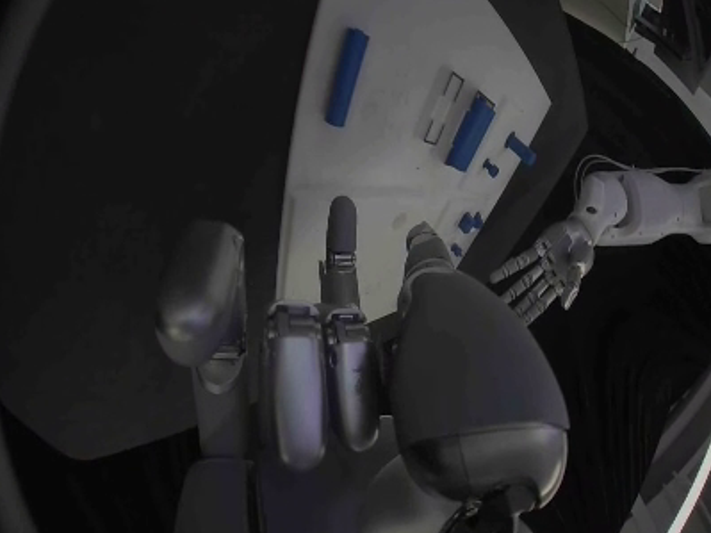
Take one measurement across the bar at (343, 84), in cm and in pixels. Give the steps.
Actual size ≈ 4.8 cm
Endpoints: (333, 124), (359, 31)
Size in pixels = √((359 − 333)² + (124 − 31)²) = 97 px
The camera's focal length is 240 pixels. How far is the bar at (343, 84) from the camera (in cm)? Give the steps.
Distance = focal length × actual size / size in pixels = 240 × 4.8 / 97 = 11.9 cm
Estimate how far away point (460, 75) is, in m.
0.184
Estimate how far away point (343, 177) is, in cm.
19.0
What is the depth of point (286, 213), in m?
0.180
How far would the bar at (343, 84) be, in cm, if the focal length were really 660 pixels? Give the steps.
Distance = focal length × actual size / size in pixels = 660 × 4.8 / 97 = 32.7 cm
